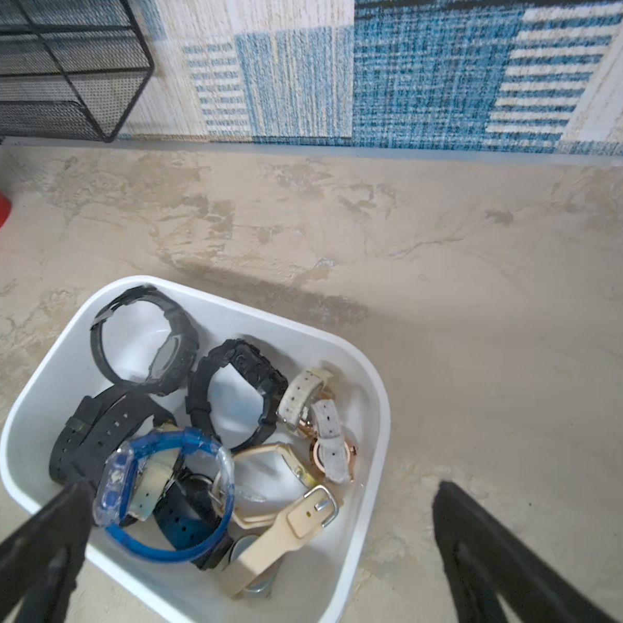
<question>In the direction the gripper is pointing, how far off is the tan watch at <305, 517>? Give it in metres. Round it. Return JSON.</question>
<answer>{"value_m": 0.07}</answer>
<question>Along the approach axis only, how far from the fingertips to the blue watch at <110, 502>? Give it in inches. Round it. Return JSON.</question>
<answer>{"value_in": 2}</answer>
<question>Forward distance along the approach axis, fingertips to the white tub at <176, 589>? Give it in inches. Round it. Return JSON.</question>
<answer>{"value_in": 2}</answer>
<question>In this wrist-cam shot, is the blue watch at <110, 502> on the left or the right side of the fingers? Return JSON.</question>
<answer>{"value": "left"}</answer>
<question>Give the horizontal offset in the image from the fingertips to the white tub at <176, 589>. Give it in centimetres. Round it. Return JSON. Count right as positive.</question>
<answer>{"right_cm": -5}</answer>
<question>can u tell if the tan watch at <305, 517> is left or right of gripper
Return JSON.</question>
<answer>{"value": "right"}</answer>
